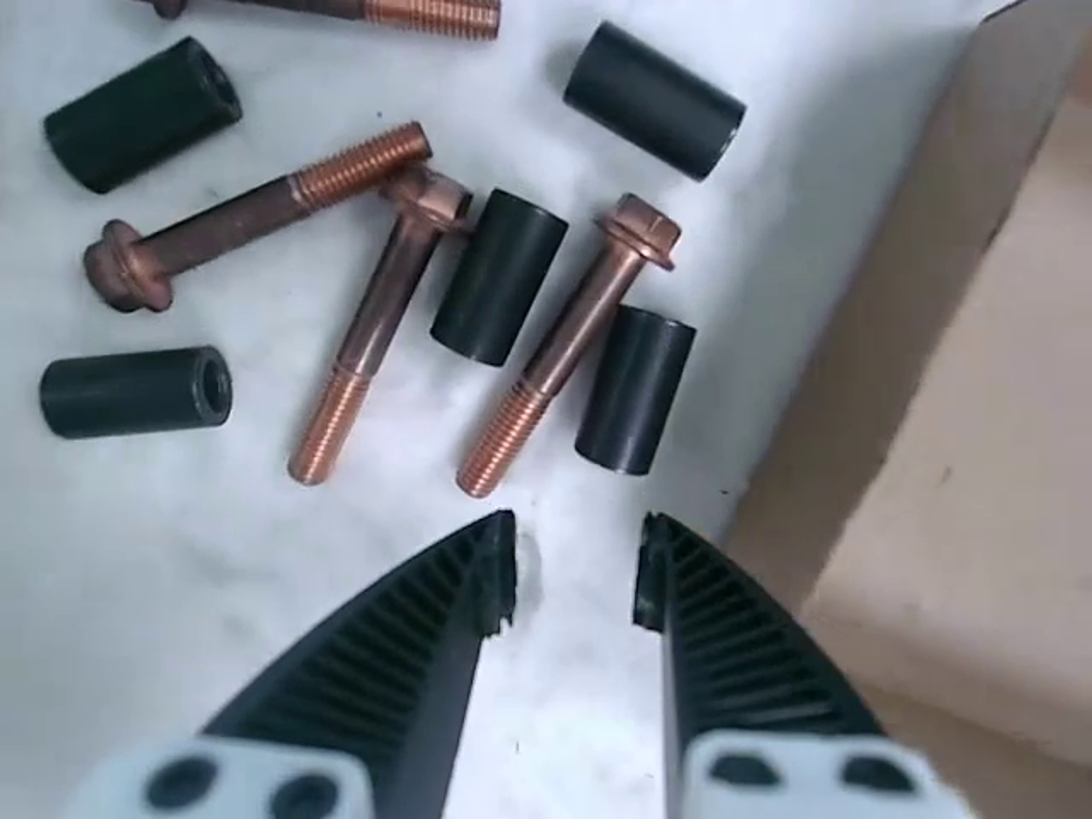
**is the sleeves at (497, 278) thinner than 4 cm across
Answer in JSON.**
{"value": true}

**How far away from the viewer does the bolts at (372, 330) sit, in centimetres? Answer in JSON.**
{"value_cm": 16.3}

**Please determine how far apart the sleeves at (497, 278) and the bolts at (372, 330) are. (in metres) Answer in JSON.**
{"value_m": 0.029}

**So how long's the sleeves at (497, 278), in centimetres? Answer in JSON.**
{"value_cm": 3.3}

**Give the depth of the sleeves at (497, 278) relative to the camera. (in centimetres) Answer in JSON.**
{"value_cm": 15.6}

